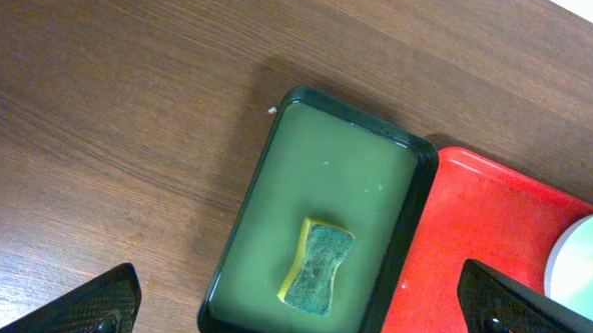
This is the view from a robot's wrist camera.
the point at [355, 276] z-depth ... 375 mm
camera distance difference the point at [434, 35] vs the point at [39, 106] ... 77 mm
the point at [357, 30] depth value ... 388 mm
true distance the point at [355, 276] to the point at [249, 38] ... 297 mm
direct distance the point at [357, 30]–the point at [434, 35] ... 103 mm
the point at [155, 225] to the point at [145, 307] dist ... 86 mm
